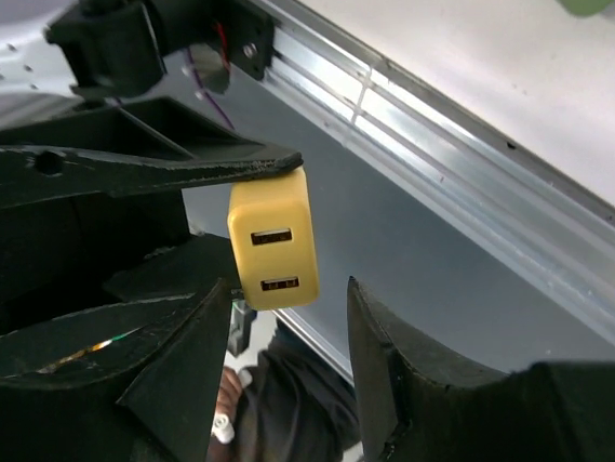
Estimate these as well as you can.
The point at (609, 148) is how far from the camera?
26 cm
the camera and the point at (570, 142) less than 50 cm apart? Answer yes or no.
yes
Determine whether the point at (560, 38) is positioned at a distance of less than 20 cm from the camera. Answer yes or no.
no
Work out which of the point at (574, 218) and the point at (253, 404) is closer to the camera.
the point at (574, 218)
